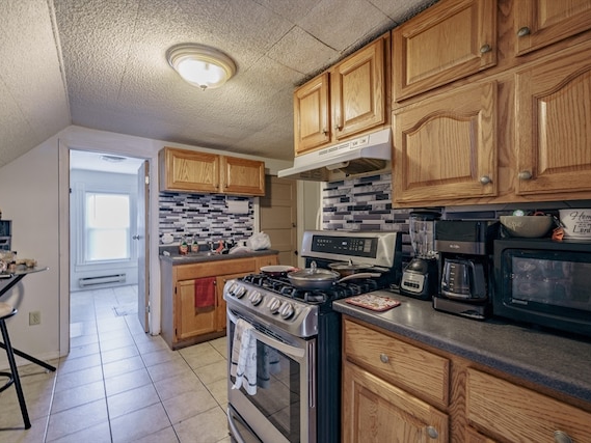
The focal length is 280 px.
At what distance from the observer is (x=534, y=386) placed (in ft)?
2.22

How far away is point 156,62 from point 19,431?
2.29m

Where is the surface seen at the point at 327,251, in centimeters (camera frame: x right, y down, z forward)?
(21, 19, 180)

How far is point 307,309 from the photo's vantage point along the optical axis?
1130 millimetres

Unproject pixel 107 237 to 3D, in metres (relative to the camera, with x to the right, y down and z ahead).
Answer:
(-3.53, 0.30, 5.49)

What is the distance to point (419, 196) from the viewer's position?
4.15 ft

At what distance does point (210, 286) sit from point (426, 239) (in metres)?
2.17

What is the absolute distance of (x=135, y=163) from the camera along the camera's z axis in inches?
180

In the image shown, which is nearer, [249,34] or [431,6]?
[431,6]

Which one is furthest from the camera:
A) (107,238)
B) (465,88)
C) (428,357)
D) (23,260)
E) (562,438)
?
(107,238)

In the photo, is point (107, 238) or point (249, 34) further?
point (107, 238)

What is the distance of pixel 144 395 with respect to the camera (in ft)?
6.74

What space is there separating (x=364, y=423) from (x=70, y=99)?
9.01ft

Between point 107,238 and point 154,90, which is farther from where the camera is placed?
point 107,238

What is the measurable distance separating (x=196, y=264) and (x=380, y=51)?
2.37m

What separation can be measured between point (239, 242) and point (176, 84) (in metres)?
2.07

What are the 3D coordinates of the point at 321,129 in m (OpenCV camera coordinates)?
(0.16, -0.56, 1.72)

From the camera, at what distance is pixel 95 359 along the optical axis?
2616 millimetres

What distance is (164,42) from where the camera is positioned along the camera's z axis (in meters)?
1.48

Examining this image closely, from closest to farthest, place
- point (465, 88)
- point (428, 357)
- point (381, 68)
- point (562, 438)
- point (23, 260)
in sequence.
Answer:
point (562, 438) < point (428, 357) < point (465, 88) < point (381, 68) < point (23, 260)

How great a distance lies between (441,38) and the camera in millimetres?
1166

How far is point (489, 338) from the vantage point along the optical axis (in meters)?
0.83

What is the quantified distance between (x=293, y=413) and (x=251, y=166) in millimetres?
2774
